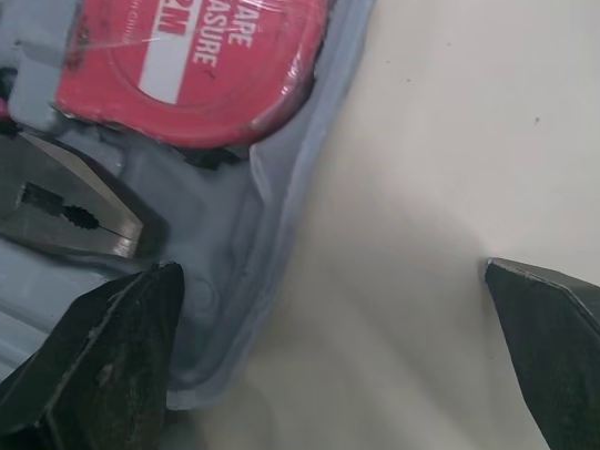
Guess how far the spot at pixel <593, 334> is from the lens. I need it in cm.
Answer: 6.3 centimeters
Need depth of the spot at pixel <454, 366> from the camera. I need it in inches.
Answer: 3.9 inches
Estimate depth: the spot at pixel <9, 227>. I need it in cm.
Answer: 9.7 centimeters
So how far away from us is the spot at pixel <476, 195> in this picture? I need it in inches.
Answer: 3.9 inches
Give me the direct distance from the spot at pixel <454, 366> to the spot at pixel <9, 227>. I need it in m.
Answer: 0.105 meters
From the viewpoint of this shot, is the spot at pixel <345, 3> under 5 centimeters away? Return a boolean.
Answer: False
